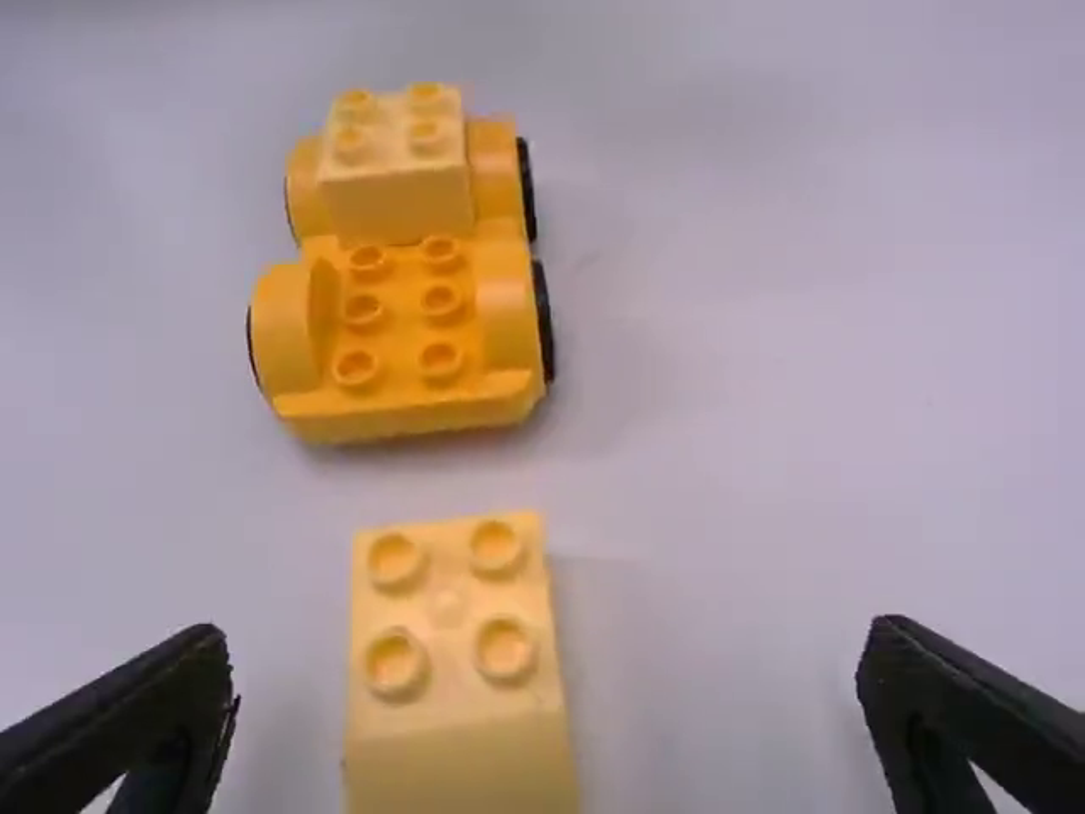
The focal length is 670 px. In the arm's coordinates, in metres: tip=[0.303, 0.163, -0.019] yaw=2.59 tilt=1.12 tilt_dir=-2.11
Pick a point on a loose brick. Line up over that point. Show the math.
Loose brick: at (460, 747)
Spot straight below the gripper: (549, 663)
Gap right in the image ≈ -0.012 m
Gap up in the image ≈ -0.011 m
Image right, in the arm's axes = (cos(yaw), sin(yaw)) = (cos(2.59), sin(2.59)) = (-0.852, 0.524)
Image up, in the arm's axes = (-sin(yaw), cos(yaw)) = (-0.524, -0.852)
Move = gap right * image right + gap up * image up = -0.012 * (-0.852, 0.524) + (-0.011) * (-0.524, -0.852) = (0.016, 0.003) m
New position = tip + move = (0.303, 0.163) + (0.016, 0.003) = (0.319, 0.166) m
Distance to move = sqrt(0.016^2 + 0.003^2) = 0.016 m
Lined up already (within 0.02 m)? 0.016 < 0.02, so yes
